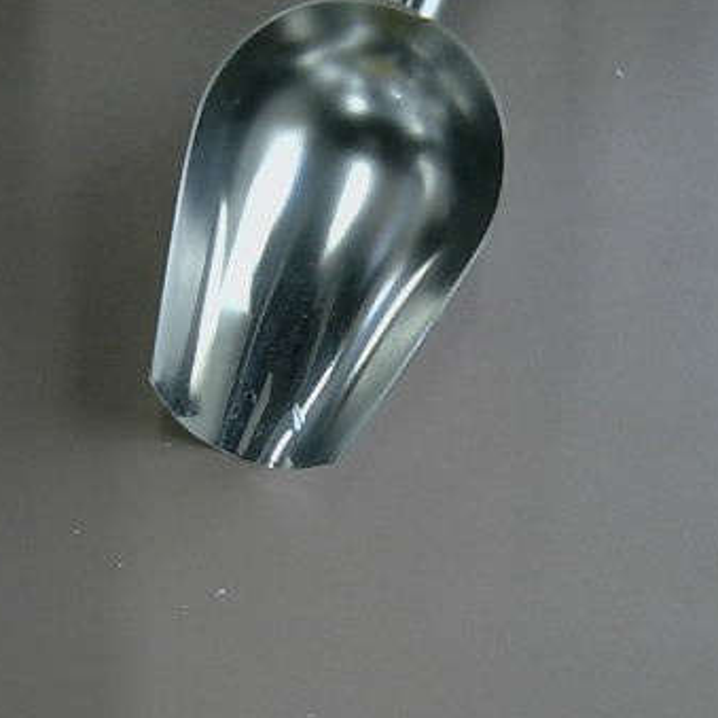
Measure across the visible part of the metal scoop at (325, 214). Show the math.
Physical size ~ 9.3 cm
Edge pixels: (182, 187), (480, 244)
Size in the image = sqrt((480 - 182)**2 + (244 - 187)**2) = 303 px
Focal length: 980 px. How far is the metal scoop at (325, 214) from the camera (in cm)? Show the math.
Depth = focal length * physical size / size in the image = 980 * 9.3 / 303 = 30.1 cm
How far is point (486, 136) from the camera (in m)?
0.30
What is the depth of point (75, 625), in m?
0.34
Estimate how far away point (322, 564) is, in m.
0.34
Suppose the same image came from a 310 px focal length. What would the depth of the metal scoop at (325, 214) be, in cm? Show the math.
Depth = focal length * physical size / size in the image = 310 * 9.3 / 303 = 9.5 cm
